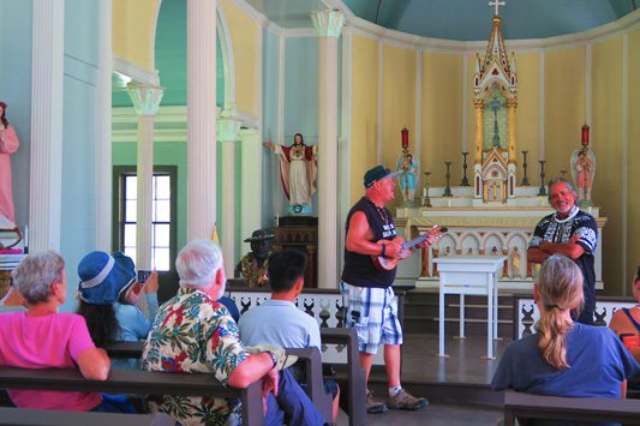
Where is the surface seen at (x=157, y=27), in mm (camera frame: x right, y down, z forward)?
(-2341, -2690, 11706)

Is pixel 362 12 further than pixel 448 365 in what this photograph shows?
Yes

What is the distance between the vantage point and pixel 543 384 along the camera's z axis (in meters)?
2.78

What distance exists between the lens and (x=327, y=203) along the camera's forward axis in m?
11.8

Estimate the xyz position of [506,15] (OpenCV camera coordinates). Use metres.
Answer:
(3.31, -3.53, 14.25)

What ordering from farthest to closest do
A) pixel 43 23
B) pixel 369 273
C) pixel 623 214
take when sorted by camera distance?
pixel 623 214 → pixel 43 23 → pixel 369 273

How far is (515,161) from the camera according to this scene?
12.6 meters

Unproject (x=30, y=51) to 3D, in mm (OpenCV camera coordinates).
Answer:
(-2317, -1299, 6518)

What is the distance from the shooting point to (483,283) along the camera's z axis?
7.65 m

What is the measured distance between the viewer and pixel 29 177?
640 cm

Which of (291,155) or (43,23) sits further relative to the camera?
(291,155)

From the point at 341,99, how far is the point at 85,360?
1040cm

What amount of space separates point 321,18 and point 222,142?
2.31 m

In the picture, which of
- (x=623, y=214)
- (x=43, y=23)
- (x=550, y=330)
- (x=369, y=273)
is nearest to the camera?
(x=550, y=330)

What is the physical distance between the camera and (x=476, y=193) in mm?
12305

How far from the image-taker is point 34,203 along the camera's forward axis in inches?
250

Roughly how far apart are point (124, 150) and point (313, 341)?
12598mm

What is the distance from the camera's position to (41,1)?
6.48 m

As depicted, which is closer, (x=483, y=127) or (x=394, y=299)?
(x=394, y=299)

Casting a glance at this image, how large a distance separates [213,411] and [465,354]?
17.0 feet

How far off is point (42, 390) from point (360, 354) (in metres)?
2.63

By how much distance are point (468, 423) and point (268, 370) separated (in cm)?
294

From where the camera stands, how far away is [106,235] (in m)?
7.29
